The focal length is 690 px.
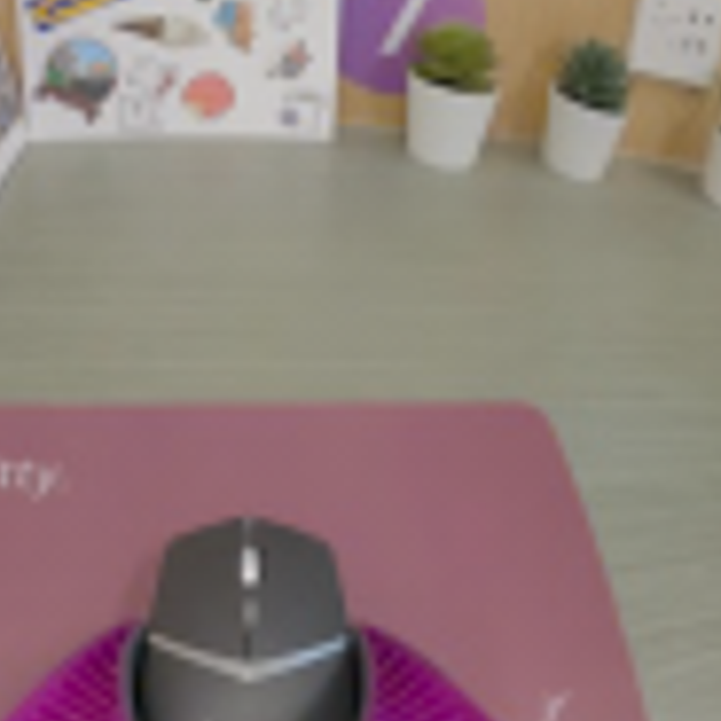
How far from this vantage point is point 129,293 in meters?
0.316

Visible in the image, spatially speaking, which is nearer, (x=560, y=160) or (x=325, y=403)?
(x=325, y=403)

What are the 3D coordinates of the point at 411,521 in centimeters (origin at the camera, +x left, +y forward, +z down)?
(-2.0, 24.5, 5.8)

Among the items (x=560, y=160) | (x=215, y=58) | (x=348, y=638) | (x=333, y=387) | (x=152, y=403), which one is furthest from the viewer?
(x=560, y=160)

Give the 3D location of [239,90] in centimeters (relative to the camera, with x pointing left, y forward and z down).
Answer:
(7.6, 43.1, -18.2)

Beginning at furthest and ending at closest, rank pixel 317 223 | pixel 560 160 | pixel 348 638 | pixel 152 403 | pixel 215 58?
1. pixel 560 160
2. pixel 215 58
3. pixel 317 223
4. pixel 152 403
5. pixel 348 638

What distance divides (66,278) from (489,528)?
9.15 inches

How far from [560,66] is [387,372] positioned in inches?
12.19

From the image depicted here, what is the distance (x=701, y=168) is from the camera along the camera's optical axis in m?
0.535

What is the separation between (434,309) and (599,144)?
8.49 inches

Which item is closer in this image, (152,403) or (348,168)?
(152,403)

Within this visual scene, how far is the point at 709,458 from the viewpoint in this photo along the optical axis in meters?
0.290

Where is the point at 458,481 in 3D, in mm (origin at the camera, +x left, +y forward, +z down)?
(-39, 261, 46)

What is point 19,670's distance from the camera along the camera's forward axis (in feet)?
0.585

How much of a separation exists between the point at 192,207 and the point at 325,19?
16.2cm

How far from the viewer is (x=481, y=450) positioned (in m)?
0.274

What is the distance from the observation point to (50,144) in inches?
16.60

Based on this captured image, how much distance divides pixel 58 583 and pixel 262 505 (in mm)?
77

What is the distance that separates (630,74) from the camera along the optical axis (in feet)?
1.552

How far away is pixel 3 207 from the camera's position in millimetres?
361

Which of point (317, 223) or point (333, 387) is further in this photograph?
point (317, 223)

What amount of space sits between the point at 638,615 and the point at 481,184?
0.979 ft

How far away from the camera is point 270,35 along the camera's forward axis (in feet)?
1.359
